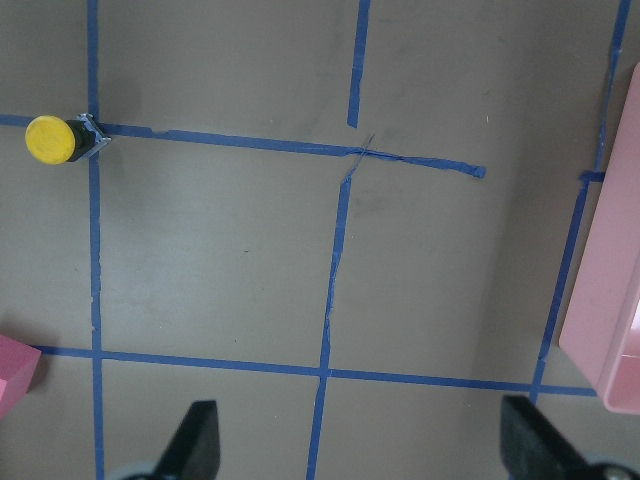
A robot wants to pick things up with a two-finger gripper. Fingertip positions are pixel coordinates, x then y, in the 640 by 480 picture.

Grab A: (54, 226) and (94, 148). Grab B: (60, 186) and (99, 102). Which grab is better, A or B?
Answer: B

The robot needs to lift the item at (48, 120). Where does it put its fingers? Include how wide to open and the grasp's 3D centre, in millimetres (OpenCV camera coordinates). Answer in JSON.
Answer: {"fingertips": [[61, 103], [74, 173]], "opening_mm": 59, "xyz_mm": [-216, -88, 396]}

